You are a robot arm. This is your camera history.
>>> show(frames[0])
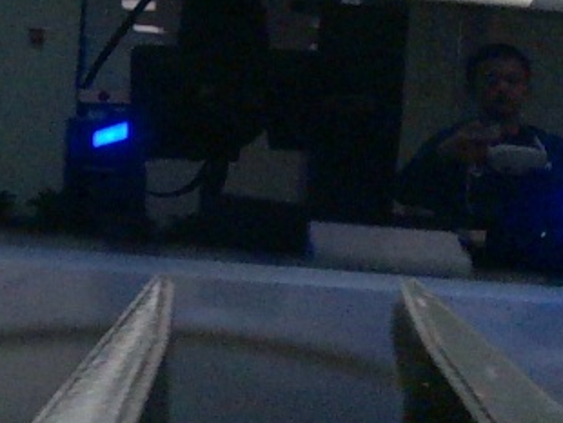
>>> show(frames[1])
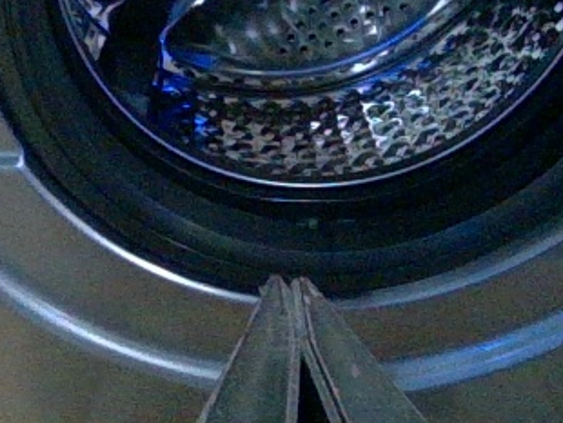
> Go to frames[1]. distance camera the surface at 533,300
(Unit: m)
about 0.486 meters
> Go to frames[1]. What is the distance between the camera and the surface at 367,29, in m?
about 0.809 meters
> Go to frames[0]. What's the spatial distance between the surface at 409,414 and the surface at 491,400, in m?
about 0.021 meters
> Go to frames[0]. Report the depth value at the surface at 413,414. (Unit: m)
about 0.095 meters
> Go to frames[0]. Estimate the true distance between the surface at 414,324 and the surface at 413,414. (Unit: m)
about 0.011 meters
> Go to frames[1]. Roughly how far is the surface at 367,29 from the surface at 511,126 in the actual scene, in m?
about 0.353 meters
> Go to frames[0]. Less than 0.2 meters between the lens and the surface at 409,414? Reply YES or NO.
YES
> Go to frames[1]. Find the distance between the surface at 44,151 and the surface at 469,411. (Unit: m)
about 0.351 meters
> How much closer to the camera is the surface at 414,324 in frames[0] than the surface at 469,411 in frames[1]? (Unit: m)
0.448 meters
